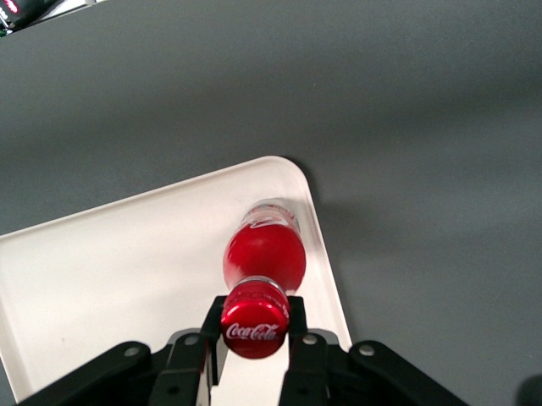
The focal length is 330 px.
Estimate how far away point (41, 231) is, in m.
0.338
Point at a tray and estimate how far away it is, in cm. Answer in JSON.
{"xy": [98, 278], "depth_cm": 33.6}
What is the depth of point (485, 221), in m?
0.290
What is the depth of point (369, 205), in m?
0.300
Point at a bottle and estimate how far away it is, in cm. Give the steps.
Pixel: (264, 262)
Opposite edges: (225, 277), (302, 279)
Size in pixels = √((302 − 225)² + (279 − 277)²) = 77 px
True size ≈ 4.3 cm
Depth = focal length × true size ÷ size in pixels = 330 × 4.3 ÷ 77 = 18.4 cm
